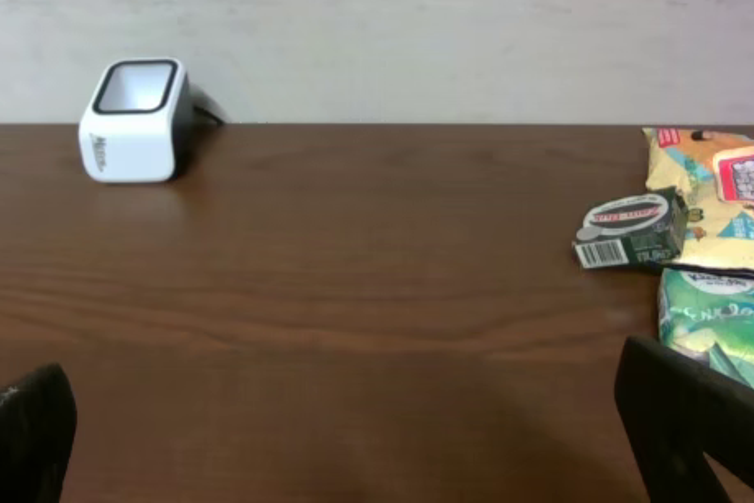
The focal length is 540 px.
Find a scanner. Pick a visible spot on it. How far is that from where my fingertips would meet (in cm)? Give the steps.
Where the fingertips would meet: at (329, 400), depth ≈ 9.5 cm
Scanner: at (135, 120), depth ≈ 47.5 cm
Ahead = object depth - fingertip depth = 47.5 - 9.5 = 38.0 cm
Right of the fingertips ≈ -17.4 cm
Down from the fingertips ≈ -11.0 cm
Total distance = √(ahead² + right² + down²) = √(38.0² + (-17.4)² + (-11.0)²) = 43.2 cm
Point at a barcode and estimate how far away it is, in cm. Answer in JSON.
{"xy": [611, 253], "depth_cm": 35.8}
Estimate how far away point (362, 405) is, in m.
0.288
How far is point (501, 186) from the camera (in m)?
0.476
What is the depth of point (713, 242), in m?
0.347
